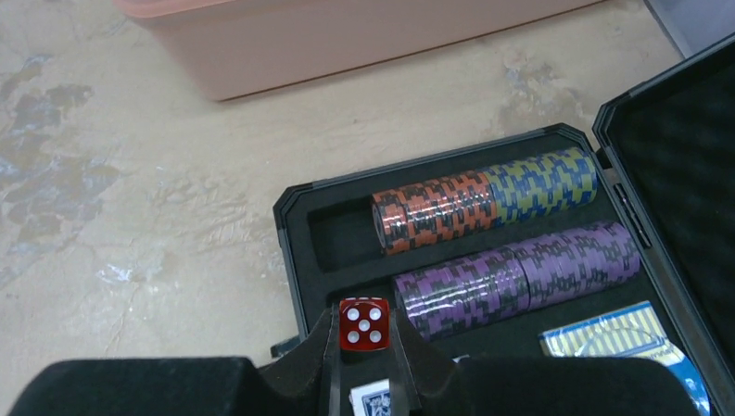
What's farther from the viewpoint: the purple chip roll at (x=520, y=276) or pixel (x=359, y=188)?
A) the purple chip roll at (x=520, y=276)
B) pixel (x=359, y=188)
B) pixel (x=359, y=188)
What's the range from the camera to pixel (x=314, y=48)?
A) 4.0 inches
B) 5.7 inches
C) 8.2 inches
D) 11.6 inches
D) 11.6 inches
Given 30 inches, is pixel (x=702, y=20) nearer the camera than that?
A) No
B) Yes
B) Yes
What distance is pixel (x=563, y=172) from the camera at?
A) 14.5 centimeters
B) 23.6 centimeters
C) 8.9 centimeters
B) 23.6 centimeters
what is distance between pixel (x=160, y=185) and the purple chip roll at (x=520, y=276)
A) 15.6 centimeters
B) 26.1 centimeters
B) 26.1 centimeters
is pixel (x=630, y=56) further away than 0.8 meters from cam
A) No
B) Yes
A) No
